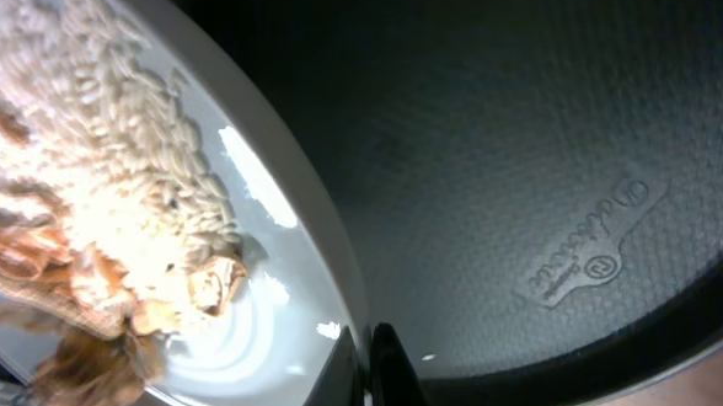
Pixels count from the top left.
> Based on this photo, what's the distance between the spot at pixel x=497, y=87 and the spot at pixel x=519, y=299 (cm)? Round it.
~11 centimetres
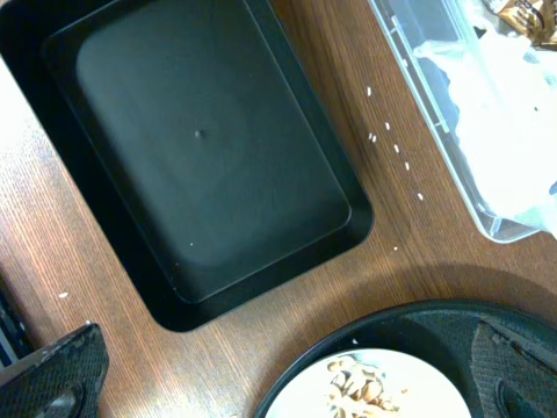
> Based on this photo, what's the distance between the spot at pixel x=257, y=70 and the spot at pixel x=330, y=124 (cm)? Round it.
~8 centimetres
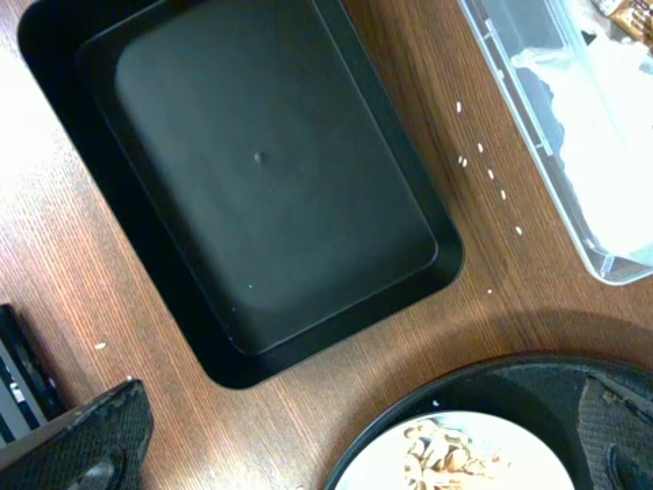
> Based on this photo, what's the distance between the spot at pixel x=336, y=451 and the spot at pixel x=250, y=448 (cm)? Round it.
~6 centimetres
